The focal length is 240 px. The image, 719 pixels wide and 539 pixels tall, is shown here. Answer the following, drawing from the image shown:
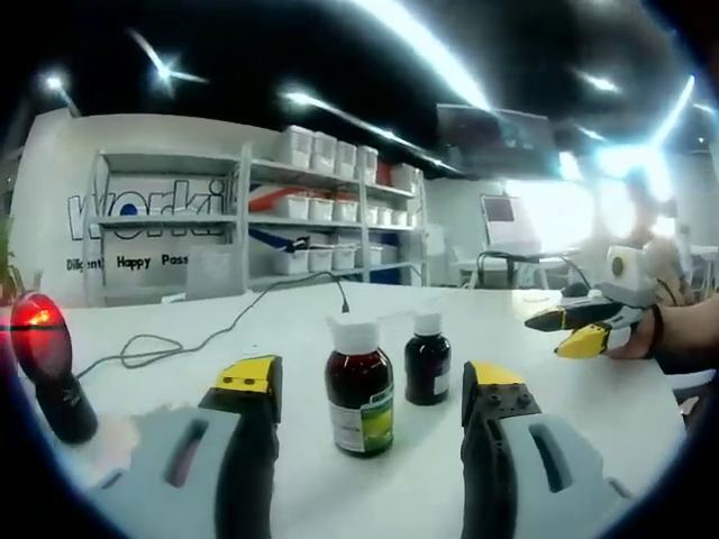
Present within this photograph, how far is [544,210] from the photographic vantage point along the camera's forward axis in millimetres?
893

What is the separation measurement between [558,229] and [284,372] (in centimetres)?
123.0

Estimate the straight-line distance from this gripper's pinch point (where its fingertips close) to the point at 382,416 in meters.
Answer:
0.05

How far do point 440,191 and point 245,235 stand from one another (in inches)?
152.58

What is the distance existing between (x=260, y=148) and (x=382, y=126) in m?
2.12

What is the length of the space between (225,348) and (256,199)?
8.303 feet

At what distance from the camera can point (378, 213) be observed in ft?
10.45

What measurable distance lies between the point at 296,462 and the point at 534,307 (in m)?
0.62

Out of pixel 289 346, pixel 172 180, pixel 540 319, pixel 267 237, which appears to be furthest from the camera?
pixel 267 237

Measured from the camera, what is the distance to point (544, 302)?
20.57 inches

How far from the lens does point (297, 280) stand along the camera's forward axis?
2.10 m

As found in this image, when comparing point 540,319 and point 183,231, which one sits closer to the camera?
point 540,319

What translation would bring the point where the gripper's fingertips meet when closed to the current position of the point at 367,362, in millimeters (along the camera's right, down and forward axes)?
(3, 9, 14)

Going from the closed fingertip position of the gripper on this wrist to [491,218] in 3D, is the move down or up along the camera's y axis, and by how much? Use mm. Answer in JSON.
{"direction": "up", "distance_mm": 248}

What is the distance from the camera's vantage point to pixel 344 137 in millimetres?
3330

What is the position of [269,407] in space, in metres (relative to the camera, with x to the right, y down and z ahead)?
(-0.036, 0.053, 0.072)

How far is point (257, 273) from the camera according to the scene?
2.42m

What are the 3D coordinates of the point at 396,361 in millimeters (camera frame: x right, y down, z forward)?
(42, 136, 318)

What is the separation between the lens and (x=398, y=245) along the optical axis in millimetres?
3914

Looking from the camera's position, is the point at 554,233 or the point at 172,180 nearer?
the point at 554,233

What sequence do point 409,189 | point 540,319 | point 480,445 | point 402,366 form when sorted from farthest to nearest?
point 409,189, point 402,366, point 540,319, point 480,445

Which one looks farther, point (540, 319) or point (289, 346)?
point (289, 346)

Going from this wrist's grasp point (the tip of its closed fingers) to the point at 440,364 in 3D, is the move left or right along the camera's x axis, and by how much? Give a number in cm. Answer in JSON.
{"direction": "right", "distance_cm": 7.2}

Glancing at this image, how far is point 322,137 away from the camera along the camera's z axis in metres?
2.55

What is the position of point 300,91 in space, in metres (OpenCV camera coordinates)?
(-0.840, -2.217, 2.357)

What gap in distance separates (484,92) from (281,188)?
10.046 feet

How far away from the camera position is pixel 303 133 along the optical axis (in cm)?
231.9
